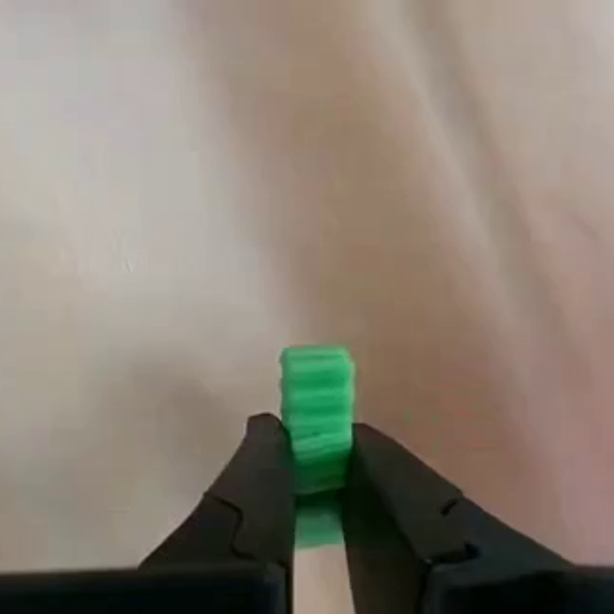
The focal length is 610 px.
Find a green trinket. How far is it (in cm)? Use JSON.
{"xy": [316, 414], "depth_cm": 9.6}
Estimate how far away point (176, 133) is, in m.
0.125
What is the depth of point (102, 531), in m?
0.133
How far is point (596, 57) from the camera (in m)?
0.116
